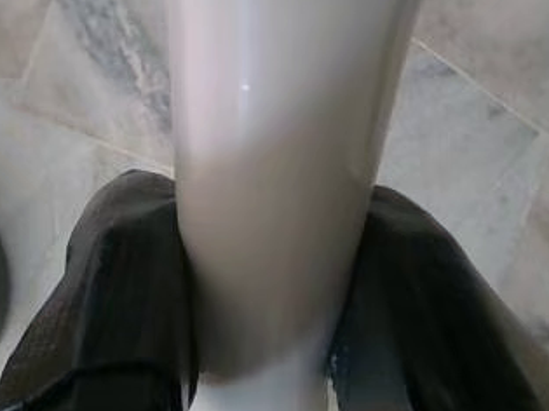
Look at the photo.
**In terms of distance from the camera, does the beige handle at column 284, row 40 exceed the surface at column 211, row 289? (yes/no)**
No

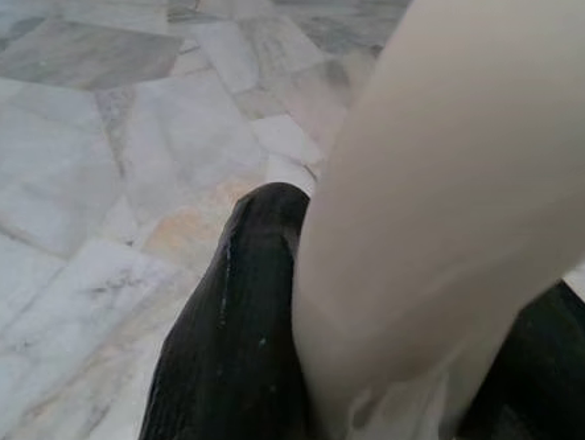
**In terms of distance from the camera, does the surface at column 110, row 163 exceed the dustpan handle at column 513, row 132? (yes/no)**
Yes

